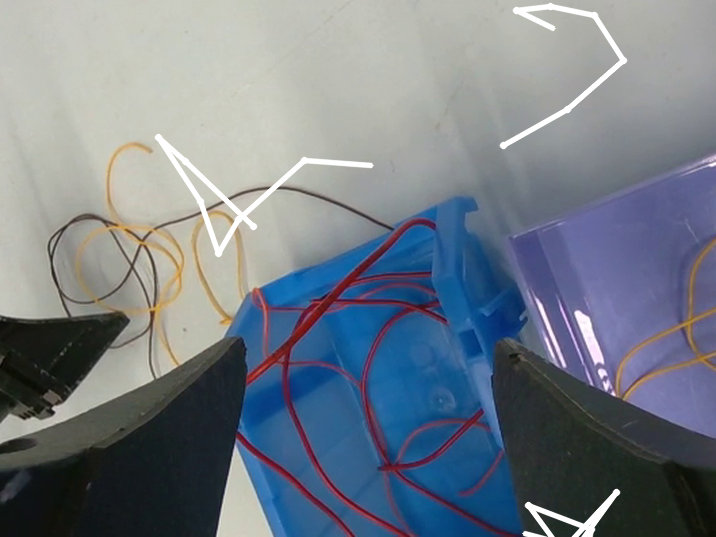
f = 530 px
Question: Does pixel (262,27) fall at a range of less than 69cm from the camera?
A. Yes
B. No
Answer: A

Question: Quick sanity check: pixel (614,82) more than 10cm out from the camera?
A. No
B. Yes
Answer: B

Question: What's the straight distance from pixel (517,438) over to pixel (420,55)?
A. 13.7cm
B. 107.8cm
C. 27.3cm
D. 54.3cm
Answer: C

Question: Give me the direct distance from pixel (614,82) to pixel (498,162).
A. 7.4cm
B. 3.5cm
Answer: A

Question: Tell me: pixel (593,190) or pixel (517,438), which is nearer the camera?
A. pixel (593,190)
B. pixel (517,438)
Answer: B

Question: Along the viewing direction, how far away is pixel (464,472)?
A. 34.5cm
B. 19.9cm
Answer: A

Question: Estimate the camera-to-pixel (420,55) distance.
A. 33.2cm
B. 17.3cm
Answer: A

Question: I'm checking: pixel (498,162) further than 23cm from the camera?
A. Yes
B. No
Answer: A

